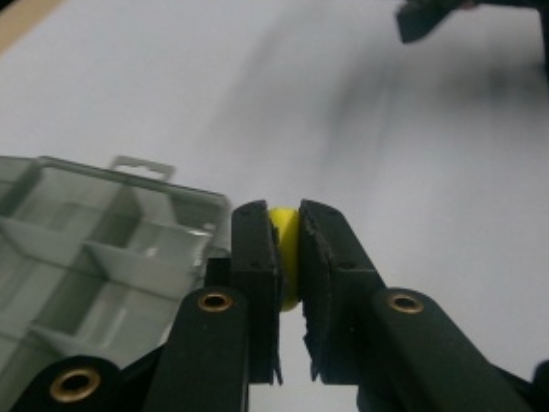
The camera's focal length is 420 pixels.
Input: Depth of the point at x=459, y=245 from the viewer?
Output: 265 mm
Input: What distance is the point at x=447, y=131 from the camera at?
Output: 328 mm
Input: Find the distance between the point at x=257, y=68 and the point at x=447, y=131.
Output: 171 mm
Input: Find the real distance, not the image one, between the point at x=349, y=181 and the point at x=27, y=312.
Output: 220 mm
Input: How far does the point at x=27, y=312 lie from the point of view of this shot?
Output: 232 mm
